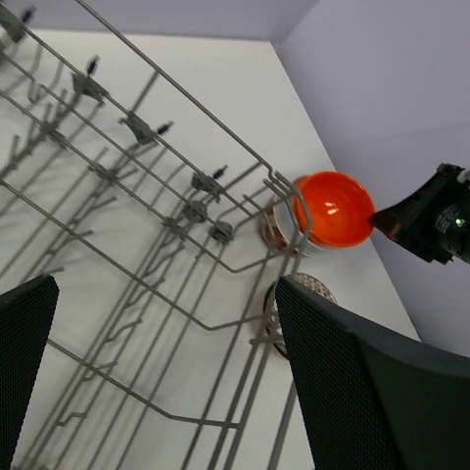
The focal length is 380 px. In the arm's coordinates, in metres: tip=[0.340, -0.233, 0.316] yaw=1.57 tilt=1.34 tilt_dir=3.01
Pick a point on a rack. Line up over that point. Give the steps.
Rack: pixel (158, 225)
Where the gripper would land: (39, 359)
Offset right in the image ≈ 0.122 m
Offset up in the image ≈ 0.178 m
Image right, in the arm's axes = (cos(yaw), sin(yaw)) = (cos(1.57), sin(1.57)) = (0.001, 1.000)
Image up, in the arm's axes = (-sin(yaw), cos(yaw)) = (-1.000, 0.001)
Move = offset right × image right + offset up × image up = 0.122 × (0.001, 1.000) + 0.178 × (-1.000, 0.001) = (-0.178, 0.122) m
Target = tip + move = (0.340, -0.233) + (-0.178, 0.122) = (0.162, -0.111) m
Distance to move = √((-0.178)² + 0.122²) = 0.216 m
Lined up before moving (within 0.02 m)? 0.216 ≥ 0.02, so no
